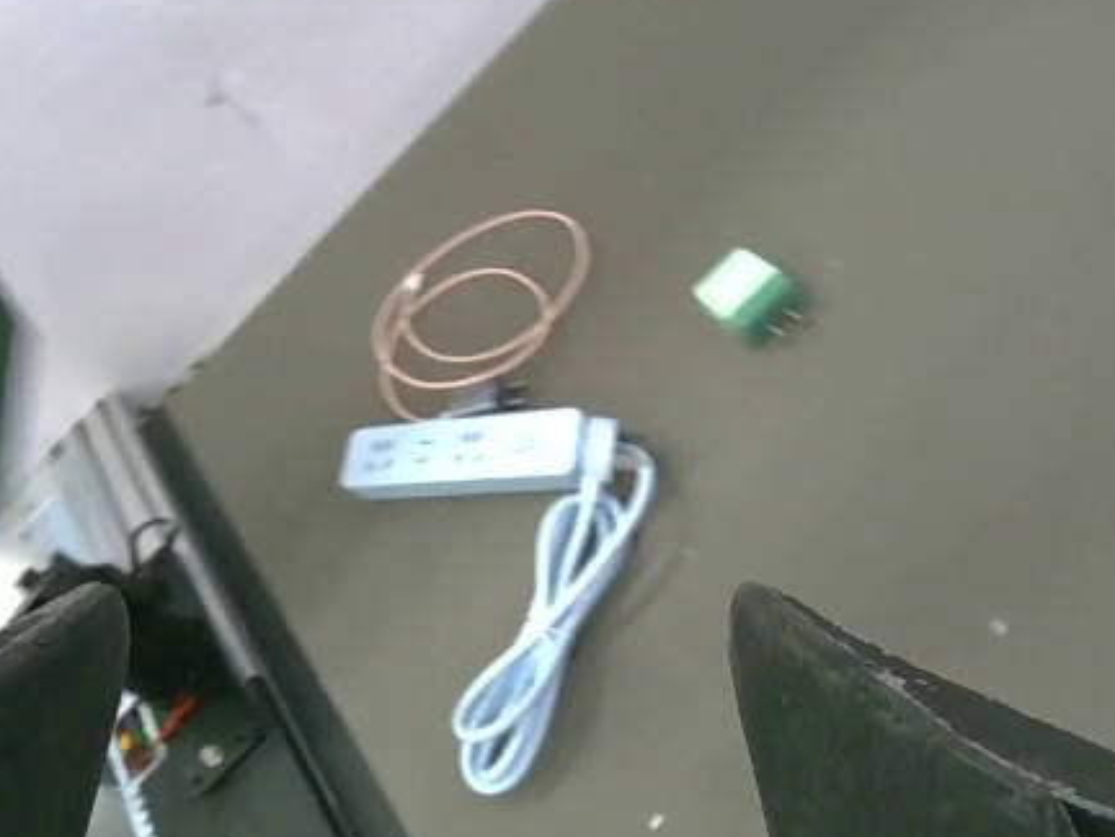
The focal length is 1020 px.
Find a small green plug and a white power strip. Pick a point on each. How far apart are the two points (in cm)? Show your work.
Small green plug: at (747, 293), depth ≈ 57.2 cm
White power strip: at (545, 448), depth ≈ 60.0 cm
Offset in the image plane ≈ 14.2 cm
Depth offset = 60.0 - 57.2 = 2.8 cm
Distance = √(offset in the image plane² + depth offset²) = √(14.2² + 2.8²) = 14.5 cm
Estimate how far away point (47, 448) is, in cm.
92.6
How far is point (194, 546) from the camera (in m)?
0.772
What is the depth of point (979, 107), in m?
0.576
